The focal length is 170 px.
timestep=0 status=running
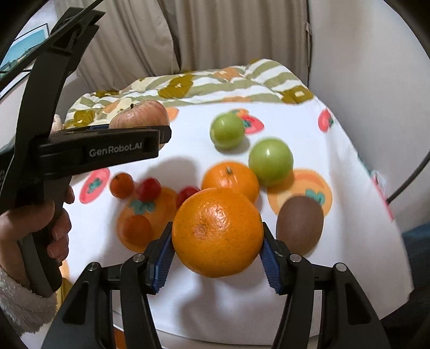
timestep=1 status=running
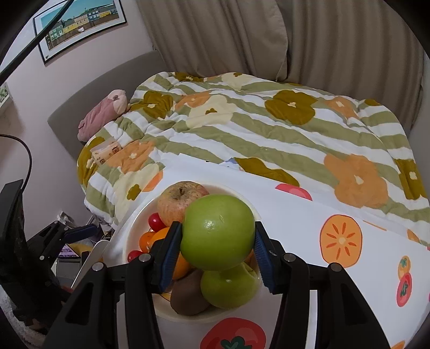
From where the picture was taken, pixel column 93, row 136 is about 74.1 cm away.
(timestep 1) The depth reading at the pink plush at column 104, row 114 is 73.7 cm.
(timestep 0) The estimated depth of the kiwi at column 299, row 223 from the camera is 13.0 cm.
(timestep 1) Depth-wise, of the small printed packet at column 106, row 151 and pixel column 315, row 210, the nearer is pixel column 315, row 210.
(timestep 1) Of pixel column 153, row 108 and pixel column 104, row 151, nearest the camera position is pixel column 104, row 151.
